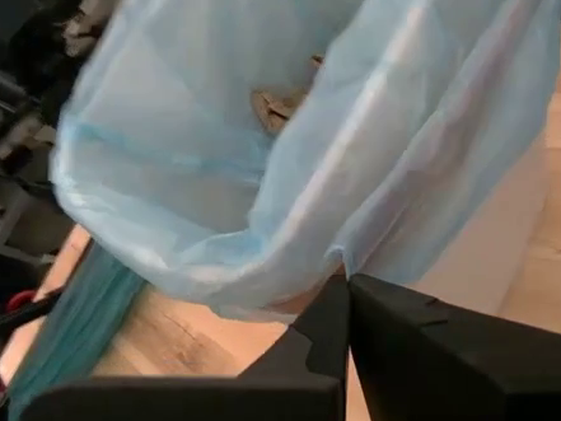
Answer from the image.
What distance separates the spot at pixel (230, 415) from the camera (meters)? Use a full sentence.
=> The estimated depth of the spot at pixel (230, 415) from the camera is 0.036 meters.
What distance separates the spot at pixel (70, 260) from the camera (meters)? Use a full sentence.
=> The estimated depth of the spot at pixel (70, 260) from the camera is 0.774 meters.
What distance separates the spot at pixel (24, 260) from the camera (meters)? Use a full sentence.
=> The estimated depth of the spot at pixel (24, 260) from the camera is 2.359 meters.
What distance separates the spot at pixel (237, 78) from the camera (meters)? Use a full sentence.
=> The estimated depth of the spot at pixel (237, 78) from the camera is 0.265 meters.
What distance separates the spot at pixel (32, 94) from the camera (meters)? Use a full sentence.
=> The estimated depth of the spot at pixel (32, 94) from the camera is 0.359 meters.
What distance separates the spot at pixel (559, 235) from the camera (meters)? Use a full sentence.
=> The estimated depth of the spot at pixel (559, 235) from the camera is 0.320 meters.
